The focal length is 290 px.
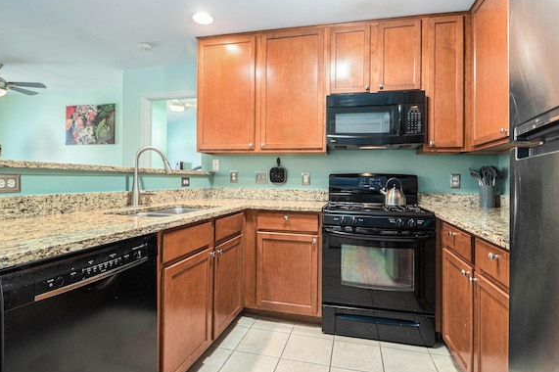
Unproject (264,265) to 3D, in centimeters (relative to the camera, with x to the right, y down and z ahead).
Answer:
(-11, 60, 213)

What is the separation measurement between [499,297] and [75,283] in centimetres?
147

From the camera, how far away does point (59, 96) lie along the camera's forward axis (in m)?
4.44

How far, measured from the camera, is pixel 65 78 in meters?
3.75

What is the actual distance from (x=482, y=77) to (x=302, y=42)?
130cm

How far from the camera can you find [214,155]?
282 centimetres

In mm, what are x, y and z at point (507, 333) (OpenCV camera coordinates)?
(819, 529, 1025)

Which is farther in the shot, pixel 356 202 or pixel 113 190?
pixel 356 202

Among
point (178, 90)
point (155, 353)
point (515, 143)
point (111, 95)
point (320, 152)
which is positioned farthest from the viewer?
point (111, 95)

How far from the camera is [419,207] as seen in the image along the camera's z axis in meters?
2.19

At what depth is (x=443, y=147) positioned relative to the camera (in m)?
2.12

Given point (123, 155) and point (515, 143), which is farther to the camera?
point (123, 155)

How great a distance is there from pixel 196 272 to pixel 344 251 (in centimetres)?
98

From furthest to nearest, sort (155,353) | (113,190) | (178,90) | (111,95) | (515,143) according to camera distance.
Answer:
(111,95)
(178,90)
(113,190)
(155,353)
(515,143)

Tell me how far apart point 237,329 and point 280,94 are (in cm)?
183

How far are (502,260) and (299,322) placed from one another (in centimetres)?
149

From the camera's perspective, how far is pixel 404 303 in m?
1.85

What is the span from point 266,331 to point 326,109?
5.58 ft

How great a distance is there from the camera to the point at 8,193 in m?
1.22

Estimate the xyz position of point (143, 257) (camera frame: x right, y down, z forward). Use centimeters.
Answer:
(-54, 28, 112)

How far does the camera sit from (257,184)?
2747mm

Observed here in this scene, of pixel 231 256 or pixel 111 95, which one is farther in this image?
pixel 111 95

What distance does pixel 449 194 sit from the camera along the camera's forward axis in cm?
236
